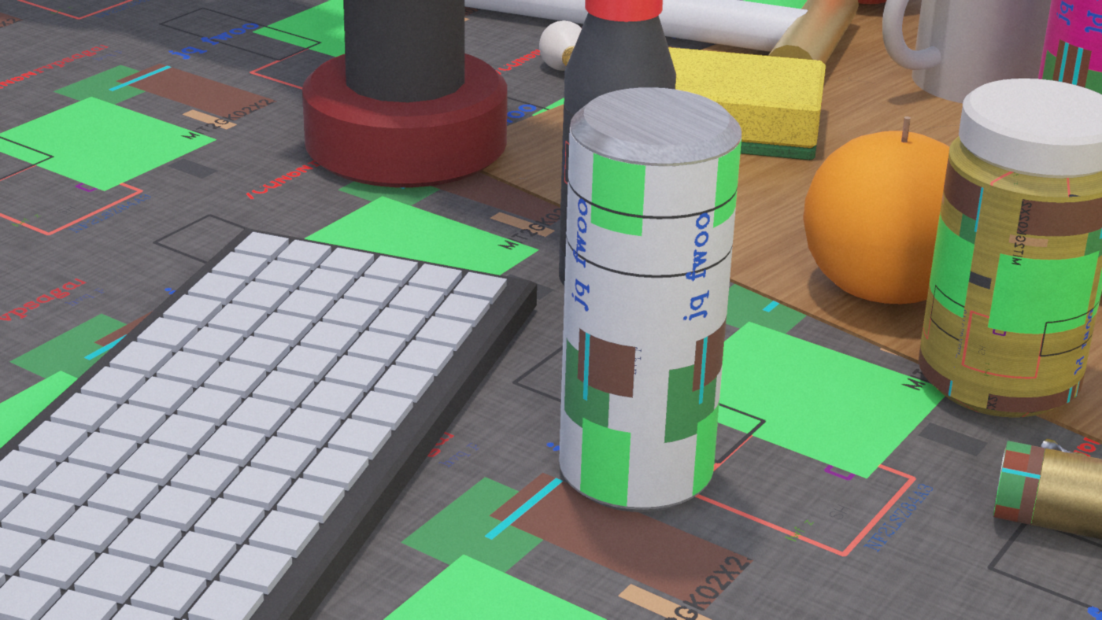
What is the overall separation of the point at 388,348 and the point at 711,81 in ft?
0.89

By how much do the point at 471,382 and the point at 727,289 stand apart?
12.1 centimetres

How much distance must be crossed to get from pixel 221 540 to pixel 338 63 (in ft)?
1.14

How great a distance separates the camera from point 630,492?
22.90 inches

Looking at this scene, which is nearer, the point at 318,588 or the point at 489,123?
the point at 318,588

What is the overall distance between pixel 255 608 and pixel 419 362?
5.65 inches

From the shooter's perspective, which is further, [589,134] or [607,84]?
[607,84]

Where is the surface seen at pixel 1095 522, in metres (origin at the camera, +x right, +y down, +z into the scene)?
(0.176, 0.069, 0.571)

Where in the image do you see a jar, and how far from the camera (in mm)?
(1017, 250), 605 mm

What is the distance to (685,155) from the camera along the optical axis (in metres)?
0.53

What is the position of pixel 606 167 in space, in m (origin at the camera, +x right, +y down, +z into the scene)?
(0.017, -0.043, 0.529)

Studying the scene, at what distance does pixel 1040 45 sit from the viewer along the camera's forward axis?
893 mm

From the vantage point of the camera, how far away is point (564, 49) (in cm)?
91.3

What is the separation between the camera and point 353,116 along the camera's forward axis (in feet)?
2.58

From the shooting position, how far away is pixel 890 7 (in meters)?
0.87

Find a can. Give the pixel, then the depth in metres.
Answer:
[646,295], 0.545 metres

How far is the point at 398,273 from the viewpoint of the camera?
2.286 ft

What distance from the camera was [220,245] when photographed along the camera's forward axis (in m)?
0.75

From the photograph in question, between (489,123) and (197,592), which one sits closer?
(197,592)
